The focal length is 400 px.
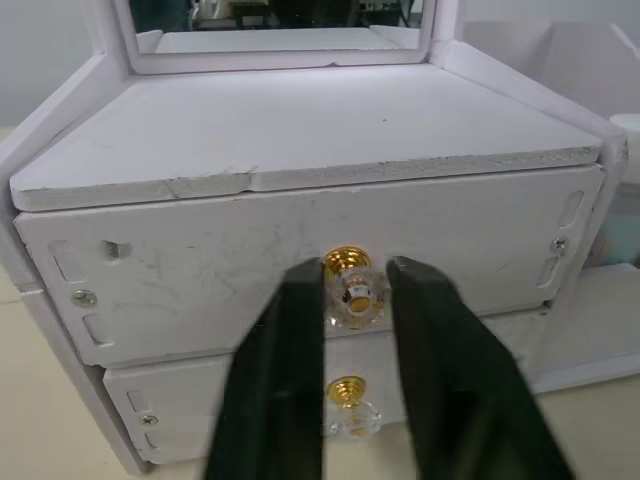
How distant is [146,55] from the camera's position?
7.17 inches

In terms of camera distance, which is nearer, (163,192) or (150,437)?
(163,192)

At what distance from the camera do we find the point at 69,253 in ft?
0.301

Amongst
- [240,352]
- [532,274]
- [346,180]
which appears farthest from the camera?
[532,274]

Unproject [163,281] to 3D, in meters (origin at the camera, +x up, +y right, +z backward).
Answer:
(-0.011, -0.039, -0.098)

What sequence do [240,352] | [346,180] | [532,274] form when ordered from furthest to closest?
[532,274], [346,180], [240,352]

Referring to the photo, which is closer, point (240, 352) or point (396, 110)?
point (240, 352)

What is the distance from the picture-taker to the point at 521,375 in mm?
63

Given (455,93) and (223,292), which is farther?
(455,93)

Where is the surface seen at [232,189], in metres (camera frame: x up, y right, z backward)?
(0.011, -0.020, -0.091)

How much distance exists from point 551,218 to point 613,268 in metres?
0.064

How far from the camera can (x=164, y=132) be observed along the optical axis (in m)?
0.115

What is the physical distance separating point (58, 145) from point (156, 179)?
41 mm

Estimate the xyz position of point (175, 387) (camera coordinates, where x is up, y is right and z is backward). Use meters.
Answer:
(-0.046, -0.045, -0.122)

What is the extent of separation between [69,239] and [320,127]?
0.071m

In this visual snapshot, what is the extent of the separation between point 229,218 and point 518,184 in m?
0.074

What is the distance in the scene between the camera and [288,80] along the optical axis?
0.171 meters

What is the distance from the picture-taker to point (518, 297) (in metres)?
0.126

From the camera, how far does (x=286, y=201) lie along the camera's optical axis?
0.092 meters

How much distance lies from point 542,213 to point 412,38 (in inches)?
5.56

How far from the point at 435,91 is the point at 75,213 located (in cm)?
13.2

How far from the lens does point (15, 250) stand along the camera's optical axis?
9.0 centimetres

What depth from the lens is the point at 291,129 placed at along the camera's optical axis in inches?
4.48
